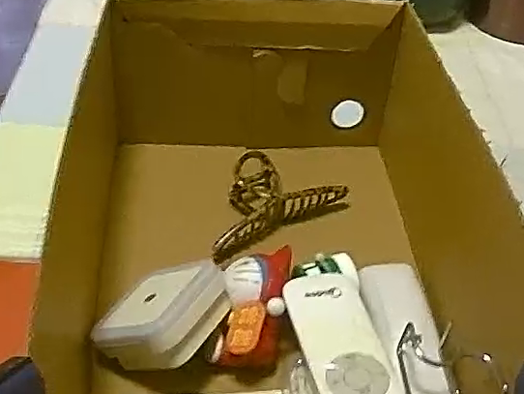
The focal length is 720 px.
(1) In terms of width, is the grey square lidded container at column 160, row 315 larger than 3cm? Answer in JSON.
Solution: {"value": true}
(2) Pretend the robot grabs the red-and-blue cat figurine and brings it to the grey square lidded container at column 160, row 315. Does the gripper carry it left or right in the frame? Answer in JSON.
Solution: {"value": "left"}
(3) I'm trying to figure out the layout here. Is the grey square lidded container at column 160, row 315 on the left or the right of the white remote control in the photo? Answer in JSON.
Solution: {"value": "left"}
